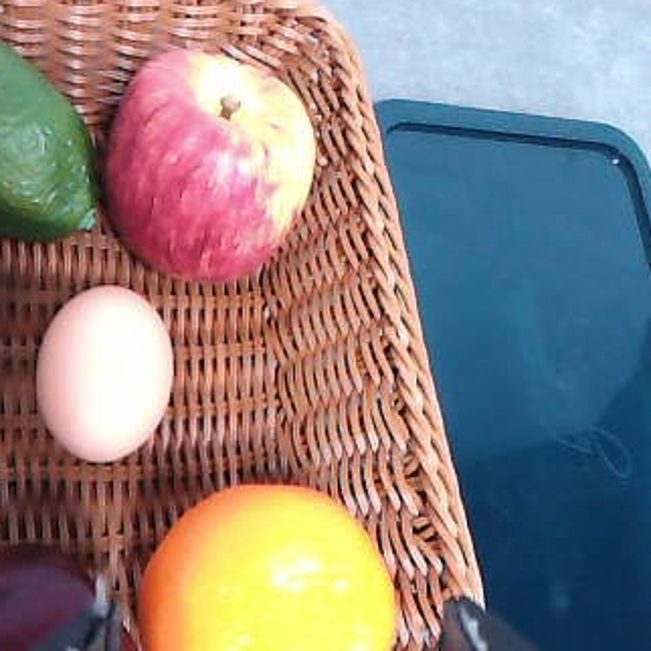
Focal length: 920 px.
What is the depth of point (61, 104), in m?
0.299
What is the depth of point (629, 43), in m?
0.511
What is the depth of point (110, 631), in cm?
11.8
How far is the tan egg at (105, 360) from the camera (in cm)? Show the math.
Real size ~ 5.7 cm
Endpoints: (105, 288), (105, 461)
Size in pixels = 461 - 288 = 173 px
Distance = focal length * real size / size in pixels = 920 * 5.7 / 173 = 30.3 cm
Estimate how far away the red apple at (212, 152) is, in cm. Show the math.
Real size ~ 7.5 cm
Endpoints: (166, 269), (247, 64)
Size in pixels = sqrt((247 - 166)**2 + (269 - 64)**2) = 220 px
Distance = focal length * real size / size in pixels = 920 * 7.5 / 220 = 31.4 cm
